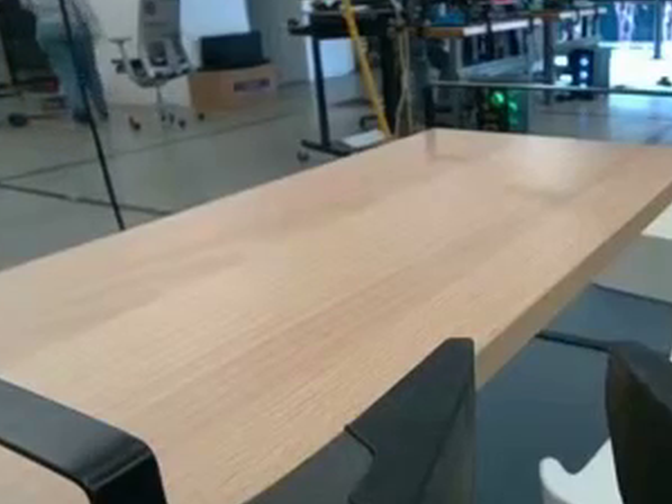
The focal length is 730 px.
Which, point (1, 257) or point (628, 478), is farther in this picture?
point (1, 257)

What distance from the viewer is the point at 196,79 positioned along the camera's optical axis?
5.677m

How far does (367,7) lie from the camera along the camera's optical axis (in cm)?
422.1

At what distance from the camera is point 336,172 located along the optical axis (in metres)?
0.422

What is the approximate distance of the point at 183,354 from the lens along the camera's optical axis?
0.224 m

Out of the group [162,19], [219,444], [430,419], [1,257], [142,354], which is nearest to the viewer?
[430,419]

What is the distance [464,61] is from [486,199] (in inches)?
173.81

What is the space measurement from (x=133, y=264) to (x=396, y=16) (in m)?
4.132

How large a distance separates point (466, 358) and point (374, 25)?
14.266 feet

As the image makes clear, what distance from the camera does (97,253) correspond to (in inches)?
12.60

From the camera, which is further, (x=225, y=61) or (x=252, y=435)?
(x=225, y=61)

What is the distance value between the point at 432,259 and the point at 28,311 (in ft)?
0.459

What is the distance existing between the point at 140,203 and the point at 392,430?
12.668 feet

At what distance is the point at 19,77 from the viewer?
18.504 ft

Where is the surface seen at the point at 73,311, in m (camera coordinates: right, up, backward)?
(-0.085, -0.020, -0.262)

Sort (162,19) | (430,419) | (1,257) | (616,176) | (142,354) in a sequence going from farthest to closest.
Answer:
1. (162,19)
2. (1,257)
3. (616,176)
4. (142,354)
5. (430,419)

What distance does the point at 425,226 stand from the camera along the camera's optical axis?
12.47 inches

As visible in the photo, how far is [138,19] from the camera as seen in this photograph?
5.529 m

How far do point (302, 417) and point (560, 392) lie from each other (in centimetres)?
31.4

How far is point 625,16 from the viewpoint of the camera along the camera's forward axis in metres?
4.130

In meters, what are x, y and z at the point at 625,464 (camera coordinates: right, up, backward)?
(0.038, -0.028, -0.090)

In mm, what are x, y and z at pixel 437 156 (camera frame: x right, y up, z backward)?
(63, 58, -443)

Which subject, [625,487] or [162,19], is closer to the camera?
[625,487]
